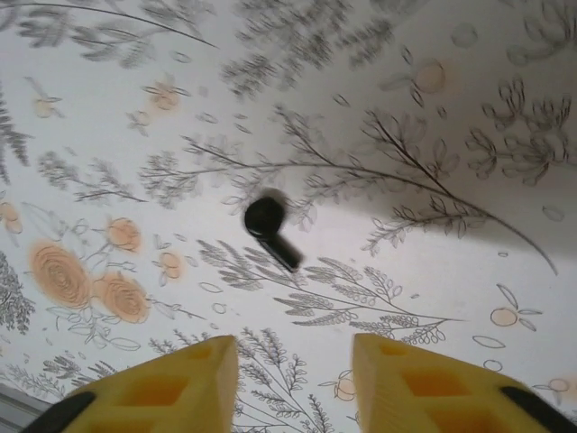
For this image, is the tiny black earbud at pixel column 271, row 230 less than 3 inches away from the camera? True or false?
False
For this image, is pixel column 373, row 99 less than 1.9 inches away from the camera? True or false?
False
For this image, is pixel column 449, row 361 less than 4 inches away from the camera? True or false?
True
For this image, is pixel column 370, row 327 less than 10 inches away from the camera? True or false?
True
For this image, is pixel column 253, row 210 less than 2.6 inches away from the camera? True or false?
False
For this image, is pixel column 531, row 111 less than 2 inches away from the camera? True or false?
False
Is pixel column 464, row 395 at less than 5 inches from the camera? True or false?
True
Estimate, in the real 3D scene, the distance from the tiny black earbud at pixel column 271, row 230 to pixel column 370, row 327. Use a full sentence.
Measured point to point, the tiny black earbud at pixel column 271, row 230 and pixel column 370, row 327 are 2.3 inches apart.
